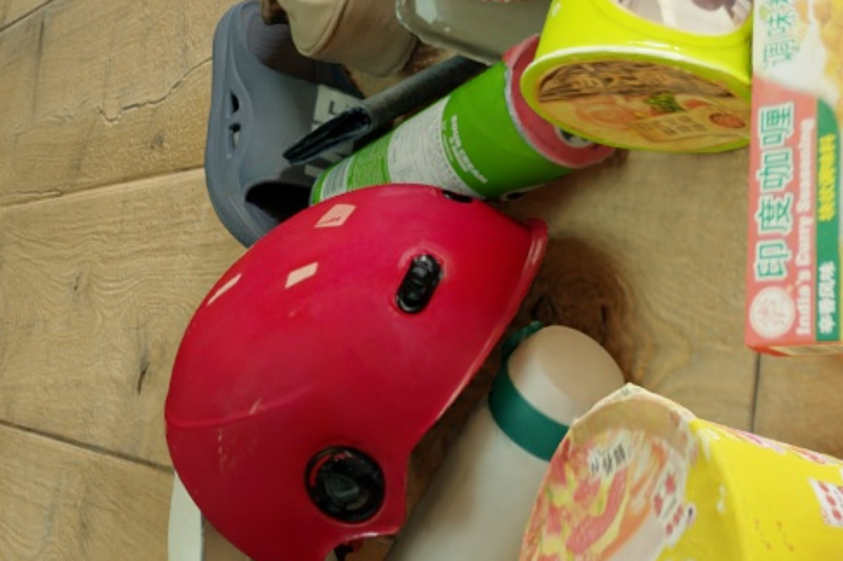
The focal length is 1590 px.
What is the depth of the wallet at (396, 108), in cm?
96.1
